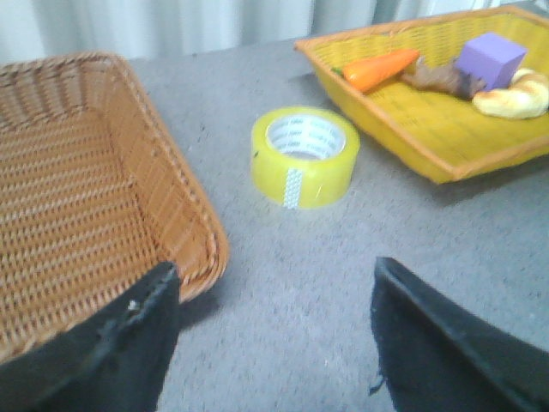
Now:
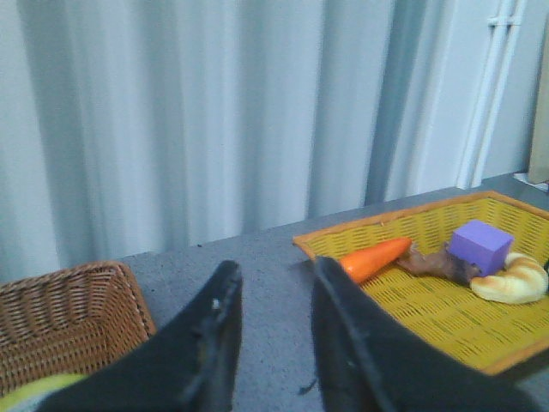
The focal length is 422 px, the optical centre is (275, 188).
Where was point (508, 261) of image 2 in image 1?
[515, 78]
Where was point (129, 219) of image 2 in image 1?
[118, 20]
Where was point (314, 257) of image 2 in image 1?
[318, 66]
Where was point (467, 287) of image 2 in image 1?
[469, 101]
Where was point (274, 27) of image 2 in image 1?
out of view
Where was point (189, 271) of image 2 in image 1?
[185, 77]
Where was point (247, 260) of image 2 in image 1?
[246, 71]
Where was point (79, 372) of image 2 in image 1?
[83, 155]
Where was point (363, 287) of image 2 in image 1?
[365, 97]
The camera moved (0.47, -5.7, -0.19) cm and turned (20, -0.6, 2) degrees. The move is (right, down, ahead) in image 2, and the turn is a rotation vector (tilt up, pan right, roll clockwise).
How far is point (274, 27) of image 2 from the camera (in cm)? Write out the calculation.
In image 1: out of view, so can't triangulate
Estimated depth ~ 65.4 cm
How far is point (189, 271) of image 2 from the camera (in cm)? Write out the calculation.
In image 1: (185, 77)
Lens distortion: small
Without the rotation = (185, 77) rotated by (-20, 0.6, -2) degrees = (191, 230)
Parallax in y = 230 - 271 = -41 px
Pixels from centre = 230 - 188 = 42 px
Depth = (focal length * move down - pixels from centre * move ahead) / parallax = (422 * (-5.7) - 42 * (-0.19)) / (-41) = (-2405.4 - (-7.98)) / (-41) = -2397.42 / (-41) = 58.5 cm
